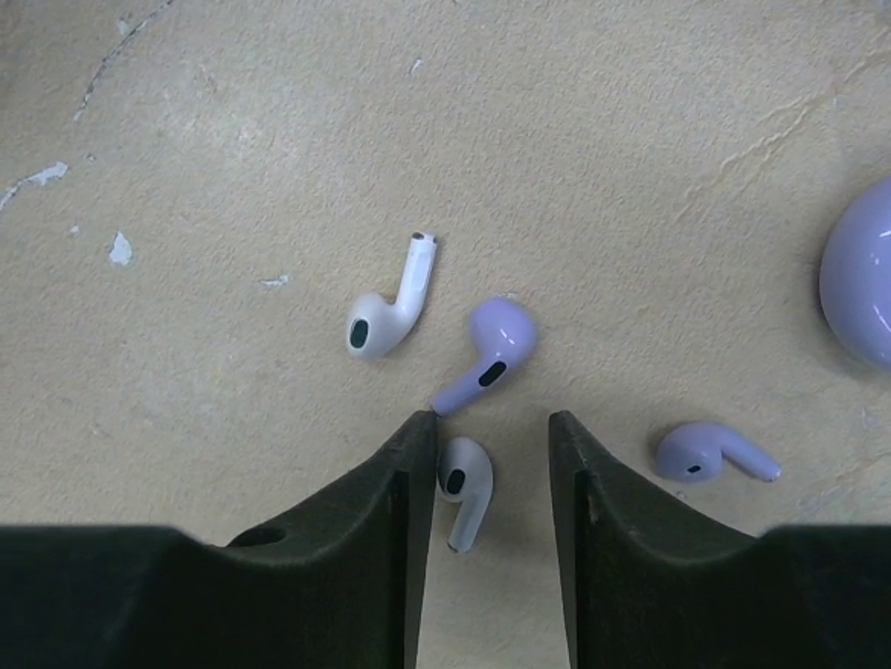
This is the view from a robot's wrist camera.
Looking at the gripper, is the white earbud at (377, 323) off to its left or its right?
left

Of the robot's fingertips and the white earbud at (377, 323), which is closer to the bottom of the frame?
the robot's fingertips

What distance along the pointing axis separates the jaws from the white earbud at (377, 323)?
~0.9 centimeters

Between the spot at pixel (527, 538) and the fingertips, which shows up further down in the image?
the spot at pixel (527, 538)

